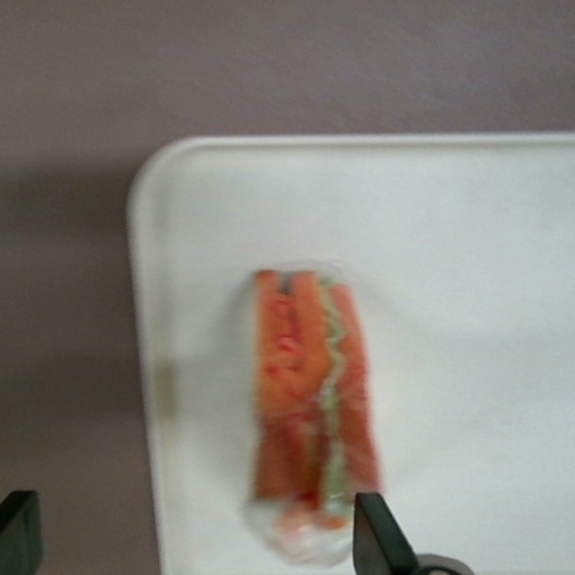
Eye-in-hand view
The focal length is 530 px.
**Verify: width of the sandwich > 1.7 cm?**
Yes.

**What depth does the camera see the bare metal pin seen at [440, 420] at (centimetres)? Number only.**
No bare metal pin in view.

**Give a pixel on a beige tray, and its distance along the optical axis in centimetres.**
[512, 266], 25.2 cm

